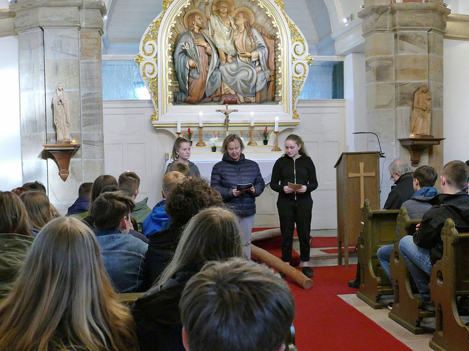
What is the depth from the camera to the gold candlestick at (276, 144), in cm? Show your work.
Edge pixels: (276, 131), (276, 151)
Real span across the line of sight: about 34.6 cm
Span in pixels = 151 - 131 = 20 px
Focal length: about 530 px
Distance = focal length * real span / span in pixels = 530 * 34.6 / 20 = 916.9 cm
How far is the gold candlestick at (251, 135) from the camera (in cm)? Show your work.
Edge pixels: (253, 125), (252, 146)
Real span across the line of sight: about 34.4 cm
Span in pixels = sqrt((253 - 252)^2 + (146 - 125)^2) = 21 px
Distance = focal length * real span / span in pixels = 530 * 34.4 / 21 = 868.2 cm
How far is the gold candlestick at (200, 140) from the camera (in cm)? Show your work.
Edge pixels: (201, 126), (200, 146)
Real span across the line of sight: about 33.5 cm
Span in pixels = sqrt((201 - 200)^2 + (146 - 126)^2) = 20 px
Distance = focal length * real span / span in pixels = 530 * 33.5 / 20 = 887.8 cm
